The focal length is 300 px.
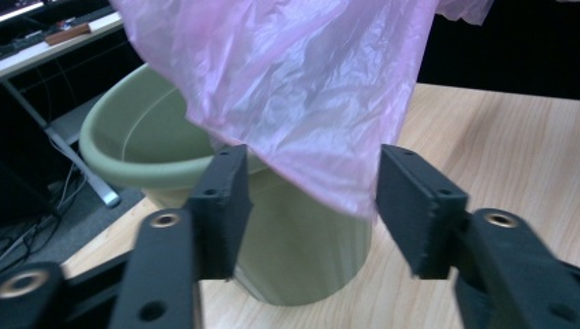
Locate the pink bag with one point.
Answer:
(301, 89)

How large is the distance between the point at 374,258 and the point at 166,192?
0.725ft

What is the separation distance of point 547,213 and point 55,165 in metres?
2.11

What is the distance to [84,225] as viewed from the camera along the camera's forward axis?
4.817ft

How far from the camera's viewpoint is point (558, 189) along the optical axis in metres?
0.30

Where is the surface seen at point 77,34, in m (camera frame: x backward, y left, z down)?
(-1.200, 0.868, -0.528)

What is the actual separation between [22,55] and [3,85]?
34.4cm

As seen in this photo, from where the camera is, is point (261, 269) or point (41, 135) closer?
point (261, 269)

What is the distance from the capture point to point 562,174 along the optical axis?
31.1 centimetres

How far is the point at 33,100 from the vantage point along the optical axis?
4.985ft

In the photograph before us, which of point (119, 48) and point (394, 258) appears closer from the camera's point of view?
point (394, 258)

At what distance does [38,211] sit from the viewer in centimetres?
139.5

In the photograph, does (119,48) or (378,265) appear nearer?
(378,265)

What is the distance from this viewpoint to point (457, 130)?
396 mm

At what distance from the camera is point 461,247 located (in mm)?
70

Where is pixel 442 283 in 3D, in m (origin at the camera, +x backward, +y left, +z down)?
(-0.260, -0.134, 0.104)

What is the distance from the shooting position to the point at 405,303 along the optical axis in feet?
0.83

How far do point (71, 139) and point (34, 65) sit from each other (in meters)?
0.59
